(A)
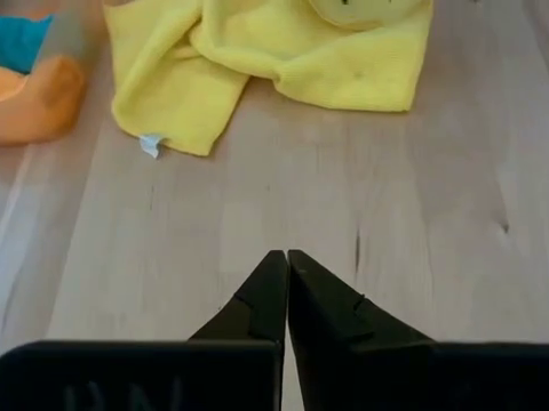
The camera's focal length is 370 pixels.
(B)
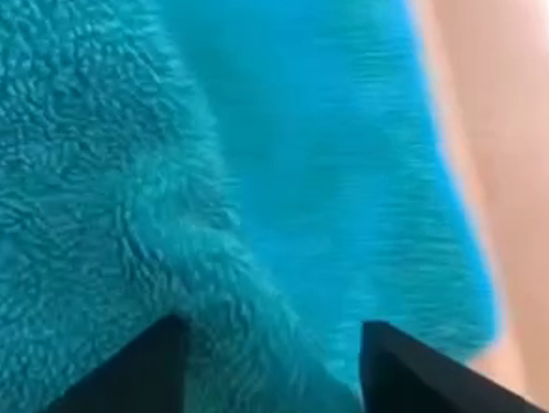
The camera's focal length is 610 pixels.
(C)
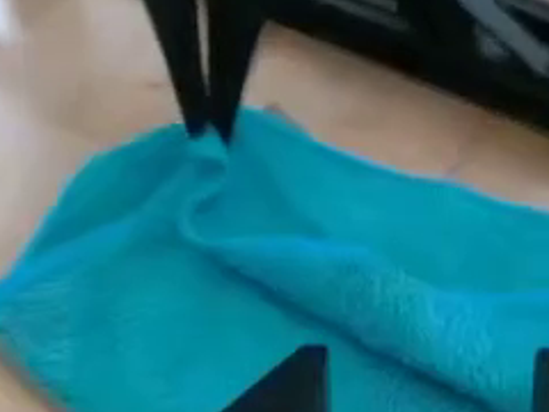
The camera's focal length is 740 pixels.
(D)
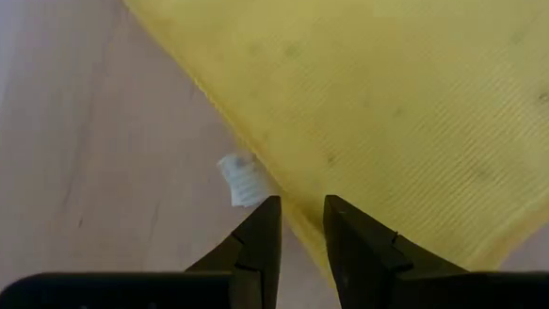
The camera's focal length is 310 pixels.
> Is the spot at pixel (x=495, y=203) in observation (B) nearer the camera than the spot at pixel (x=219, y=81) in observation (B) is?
No
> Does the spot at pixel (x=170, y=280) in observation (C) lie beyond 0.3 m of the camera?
No
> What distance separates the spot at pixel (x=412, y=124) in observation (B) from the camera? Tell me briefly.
Somewhere near 0.174 m.
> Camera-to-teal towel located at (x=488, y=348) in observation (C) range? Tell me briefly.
The depth is 0.224 m.
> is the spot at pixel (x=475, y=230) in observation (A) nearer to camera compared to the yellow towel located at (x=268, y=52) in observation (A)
Yes
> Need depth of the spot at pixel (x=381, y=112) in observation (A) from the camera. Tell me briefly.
It's 0.294 m away.
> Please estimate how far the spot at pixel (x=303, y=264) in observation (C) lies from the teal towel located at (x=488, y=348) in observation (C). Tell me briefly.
0.063 m or so.
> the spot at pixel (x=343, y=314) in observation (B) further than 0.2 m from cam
No
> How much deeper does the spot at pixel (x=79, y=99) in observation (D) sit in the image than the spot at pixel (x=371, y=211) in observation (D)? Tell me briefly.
Around 0.021 m, I think.
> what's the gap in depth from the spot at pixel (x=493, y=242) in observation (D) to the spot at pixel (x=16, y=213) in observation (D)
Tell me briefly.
Something like 0.032 m.
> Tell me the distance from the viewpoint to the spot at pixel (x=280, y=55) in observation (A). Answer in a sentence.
The spot at pixel (x=280, y=55) in observation (A) sits about 0.302 m away.
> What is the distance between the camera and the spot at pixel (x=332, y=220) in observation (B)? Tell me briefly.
Around 0.161 m.
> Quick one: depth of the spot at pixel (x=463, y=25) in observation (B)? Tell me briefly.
Roughly 0.195 m.
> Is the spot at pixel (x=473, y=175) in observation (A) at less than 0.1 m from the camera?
No
